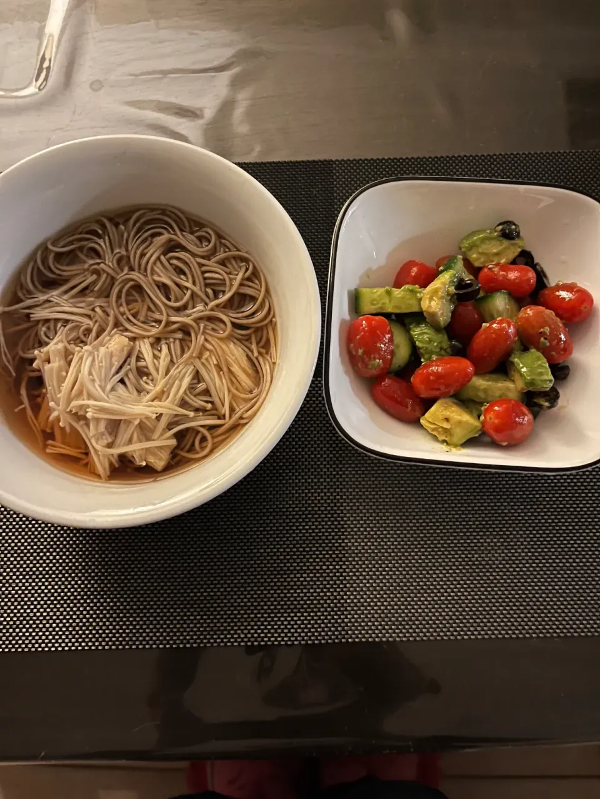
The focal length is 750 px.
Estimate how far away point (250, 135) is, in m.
0.487
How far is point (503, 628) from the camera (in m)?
0.396
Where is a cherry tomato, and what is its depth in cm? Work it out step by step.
Location: (370, 346)
Opposite edges: (369, 316), (372, 376)
Apparent size = √((372 − 369)² + (376 − 316)²) = 60 px
True size ≈ 3.2 cm
Depth = focal length × true size ÷ apparent size = 750 × 3.2 ÷ 60 = 40.0 cm
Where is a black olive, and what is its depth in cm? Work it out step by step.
Location: (537, 269)
Opposite edges: (520, 250), (542, 288)
Apparent size = √((542 − 520)² + (288 − 250)²) = 44 px
True size ≈ 2.6 cm
Depth = focal length × true size ÷ apparent size = 750 × 2.6 ÷ 44 = 44.3 cm
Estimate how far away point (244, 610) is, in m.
0.396
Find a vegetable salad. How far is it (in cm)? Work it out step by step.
Location: (470, 340)
Opposite edges: (362, 376), (592, 297)
Apparent size = √((592 − 362)² + (376 − 297)²) = 243 px
True size ≈ 13.4 cm
Depth = focal length × true size ÷ apparent size = 750 × 13.4 ÷ 243 = 41.4 cm
